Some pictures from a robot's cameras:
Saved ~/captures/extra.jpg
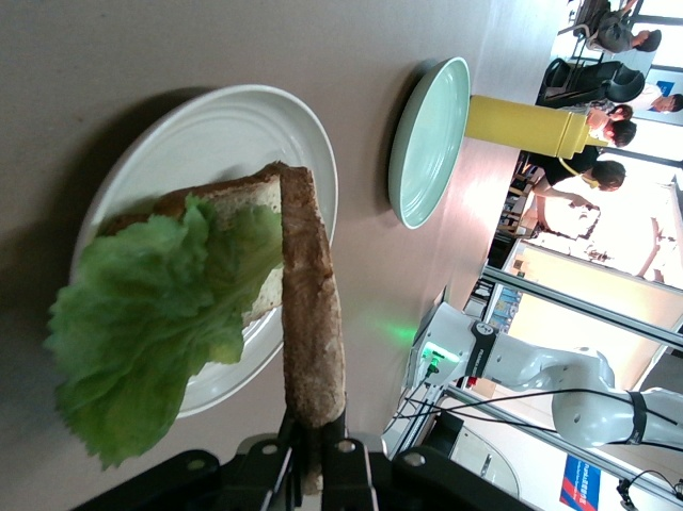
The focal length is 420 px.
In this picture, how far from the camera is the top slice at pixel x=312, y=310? 13.0 centimeters.
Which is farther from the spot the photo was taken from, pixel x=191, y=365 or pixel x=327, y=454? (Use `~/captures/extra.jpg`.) Pixel x=191, y=365.
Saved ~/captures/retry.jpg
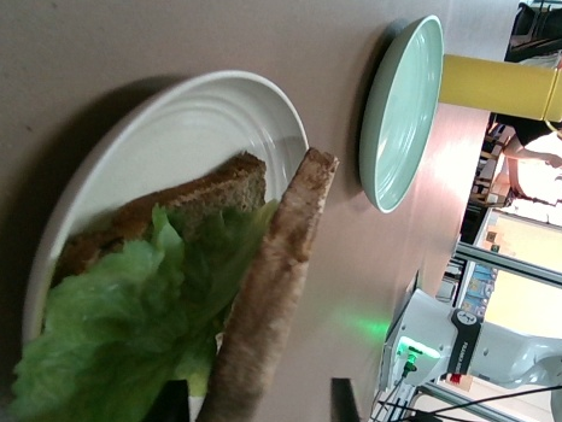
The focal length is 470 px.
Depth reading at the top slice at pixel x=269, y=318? 16.3 centimeters.
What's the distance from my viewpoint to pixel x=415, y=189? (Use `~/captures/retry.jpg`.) 72.2 centimeters.
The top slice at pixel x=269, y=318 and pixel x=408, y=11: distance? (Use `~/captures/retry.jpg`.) 40.7 centimeters.
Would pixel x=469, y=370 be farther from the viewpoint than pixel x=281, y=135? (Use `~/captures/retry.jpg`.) Yes.
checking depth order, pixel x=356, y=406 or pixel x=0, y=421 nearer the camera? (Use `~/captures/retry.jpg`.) Pixel x=356, y=406.
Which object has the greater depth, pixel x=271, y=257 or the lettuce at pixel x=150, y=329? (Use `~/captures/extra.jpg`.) Pixel x=271, y=257.
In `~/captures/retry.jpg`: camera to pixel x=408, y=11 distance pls 46.7 centimeters.
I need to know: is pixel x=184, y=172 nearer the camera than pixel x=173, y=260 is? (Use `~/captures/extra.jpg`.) No.
